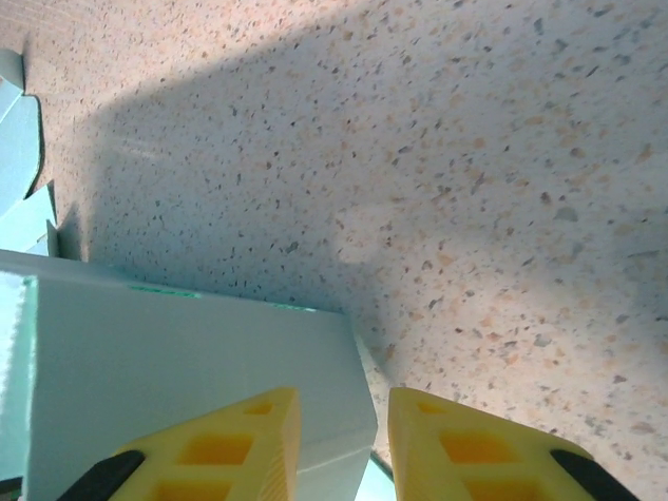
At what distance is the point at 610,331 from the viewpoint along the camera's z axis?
0.342 feet

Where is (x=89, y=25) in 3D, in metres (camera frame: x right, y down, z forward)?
(-0.174, -0.160, 0.294)

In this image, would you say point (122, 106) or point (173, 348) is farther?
point (122, 106)

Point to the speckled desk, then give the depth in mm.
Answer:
(473, 155), 126 mm

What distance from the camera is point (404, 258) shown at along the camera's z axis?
0.460 feet

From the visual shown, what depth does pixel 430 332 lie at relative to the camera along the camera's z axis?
13.5 centimetres

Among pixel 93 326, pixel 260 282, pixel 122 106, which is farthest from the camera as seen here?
pixel 122 106

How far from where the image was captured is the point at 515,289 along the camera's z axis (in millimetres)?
118

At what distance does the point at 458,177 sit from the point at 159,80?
0.191 meters

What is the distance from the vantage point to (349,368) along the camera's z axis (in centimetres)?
14.4

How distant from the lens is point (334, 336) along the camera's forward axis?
14.4 cm

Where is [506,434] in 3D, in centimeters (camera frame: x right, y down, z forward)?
(2.8, 3.0, 6.7)

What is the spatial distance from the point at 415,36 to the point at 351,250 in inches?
3.01

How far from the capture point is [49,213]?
1.103 feet

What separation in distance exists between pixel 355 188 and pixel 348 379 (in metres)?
0.068

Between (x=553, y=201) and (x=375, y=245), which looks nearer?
(x=553, y=201)

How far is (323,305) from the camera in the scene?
16.2cm

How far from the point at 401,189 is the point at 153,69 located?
0.184 meters
